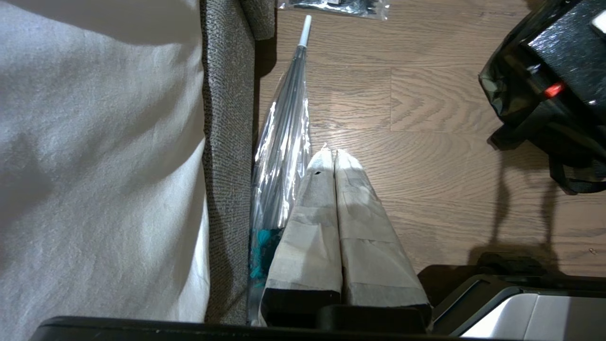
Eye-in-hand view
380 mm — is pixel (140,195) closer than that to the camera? yes
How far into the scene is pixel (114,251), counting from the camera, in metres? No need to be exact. 0.16
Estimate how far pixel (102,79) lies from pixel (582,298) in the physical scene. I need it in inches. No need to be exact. 19
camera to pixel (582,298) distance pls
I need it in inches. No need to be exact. 13
